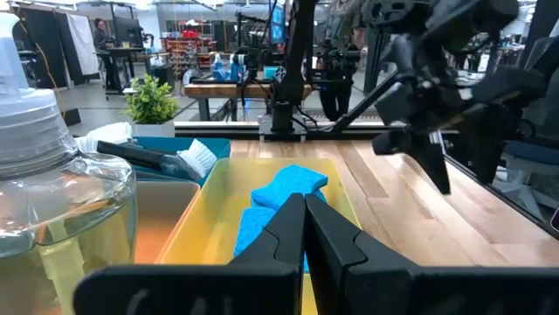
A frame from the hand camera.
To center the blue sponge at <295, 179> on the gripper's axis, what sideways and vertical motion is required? 11 millimeters to the right and 126 millimeters down.
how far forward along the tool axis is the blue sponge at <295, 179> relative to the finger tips 312 millimeters.
